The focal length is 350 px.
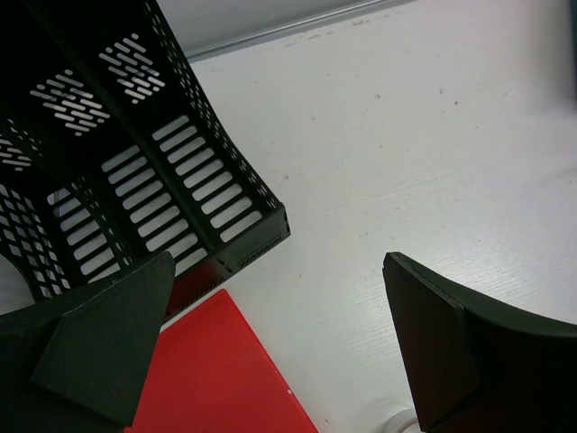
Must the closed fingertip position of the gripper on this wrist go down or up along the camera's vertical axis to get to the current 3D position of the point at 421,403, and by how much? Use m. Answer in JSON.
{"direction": "down", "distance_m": 0.040}

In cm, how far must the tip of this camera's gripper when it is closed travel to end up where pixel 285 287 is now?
26.2

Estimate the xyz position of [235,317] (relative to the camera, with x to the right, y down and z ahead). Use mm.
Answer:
(-61, 106, 391)

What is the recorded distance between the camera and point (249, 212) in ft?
1.440

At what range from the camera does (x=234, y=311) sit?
393 mm

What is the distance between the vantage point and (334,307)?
15.45 inches

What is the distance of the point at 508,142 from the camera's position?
1.477ft

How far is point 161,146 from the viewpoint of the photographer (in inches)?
19.12

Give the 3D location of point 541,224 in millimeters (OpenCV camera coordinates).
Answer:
(293, 3, 408)

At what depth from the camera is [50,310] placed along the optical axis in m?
0.084

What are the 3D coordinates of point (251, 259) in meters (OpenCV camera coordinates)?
(-0.045, 0.044, 0.409)

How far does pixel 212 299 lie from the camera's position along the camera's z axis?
1.312ft

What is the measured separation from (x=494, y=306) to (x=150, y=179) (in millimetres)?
455

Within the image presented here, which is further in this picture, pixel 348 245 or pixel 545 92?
pixel 545 92

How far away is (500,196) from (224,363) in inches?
14.84

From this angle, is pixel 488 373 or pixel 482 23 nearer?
pixel 488 373

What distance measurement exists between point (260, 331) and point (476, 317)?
1.103 feet

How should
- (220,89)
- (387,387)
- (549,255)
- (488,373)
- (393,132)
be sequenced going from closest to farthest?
(488,373), (387,387), (549,255), (393,132), (220,89)

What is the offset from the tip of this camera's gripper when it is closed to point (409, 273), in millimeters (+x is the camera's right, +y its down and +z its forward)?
(46, 1, -31)

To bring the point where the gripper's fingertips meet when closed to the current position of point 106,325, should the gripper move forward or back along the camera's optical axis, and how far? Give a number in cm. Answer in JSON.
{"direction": "back", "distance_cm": 5.2}

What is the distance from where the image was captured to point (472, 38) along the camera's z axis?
0.517 meters

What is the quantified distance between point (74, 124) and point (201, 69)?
0.203 metres

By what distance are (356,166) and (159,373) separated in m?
0.335

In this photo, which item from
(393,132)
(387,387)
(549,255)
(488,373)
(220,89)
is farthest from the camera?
(220,89)

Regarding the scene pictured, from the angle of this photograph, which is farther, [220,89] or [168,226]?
[220,89]

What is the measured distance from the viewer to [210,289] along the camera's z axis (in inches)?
15.77

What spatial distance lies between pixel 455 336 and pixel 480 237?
1.211 ft
